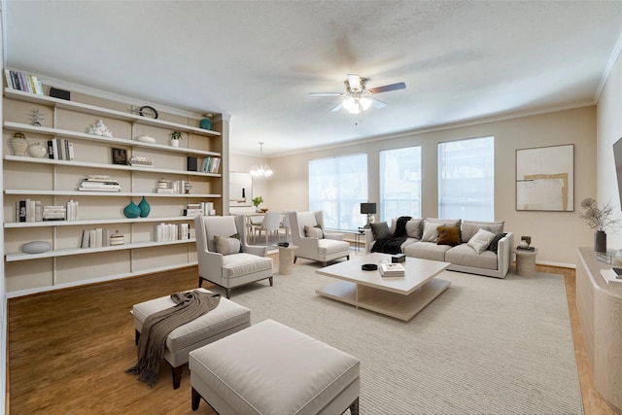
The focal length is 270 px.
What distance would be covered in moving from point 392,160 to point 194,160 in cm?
457

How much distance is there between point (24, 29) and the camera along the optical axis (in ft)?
8.57

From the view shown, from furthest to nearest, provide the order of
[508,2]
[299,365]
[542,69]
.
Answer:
1. [542,69]
2. [508,2]
3. [299,365]

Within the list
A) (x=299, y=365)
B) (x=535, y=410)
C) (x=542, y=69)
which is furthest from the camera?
(x=542, y=69)

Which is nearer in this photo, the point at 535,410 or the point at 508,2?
the point at 535,410

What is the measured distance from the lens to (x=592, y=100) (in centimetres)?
438

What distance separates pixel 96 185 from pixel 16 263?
1333 millimetres

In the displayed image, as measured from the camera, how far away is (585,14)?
2336mm

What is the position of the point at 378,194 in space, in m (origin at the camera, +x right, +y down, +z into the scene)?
(1.75, -0.33, 7.10)

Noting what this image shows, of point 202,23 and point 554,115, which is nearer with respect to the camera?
point 202,23

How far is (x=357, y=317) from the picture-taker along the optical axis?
283 centimetres

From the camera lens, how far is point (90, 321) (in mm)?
2781

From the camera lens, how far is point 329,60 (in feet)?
10.3

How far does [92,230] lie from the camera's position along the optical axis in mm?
4039

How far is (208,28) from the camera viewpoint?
2.57 m

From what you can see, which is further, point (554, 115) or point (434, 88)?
point (554, 115)

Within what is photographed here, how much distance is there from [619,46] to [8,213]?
719 cm

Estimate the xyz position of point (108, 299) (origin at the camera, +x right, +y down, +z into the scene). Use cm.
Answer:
(-250, 114, 338)

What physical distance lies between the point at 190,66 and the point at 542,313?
189 inches

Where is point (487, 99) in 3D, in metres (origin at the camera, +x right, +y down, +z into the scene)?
(2.82, -1.72, 4.38)

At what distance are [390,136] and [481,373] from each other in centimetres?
574

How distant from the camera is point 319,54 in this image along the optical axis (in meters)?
3.02

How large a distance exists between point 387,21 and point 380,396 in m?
2.93
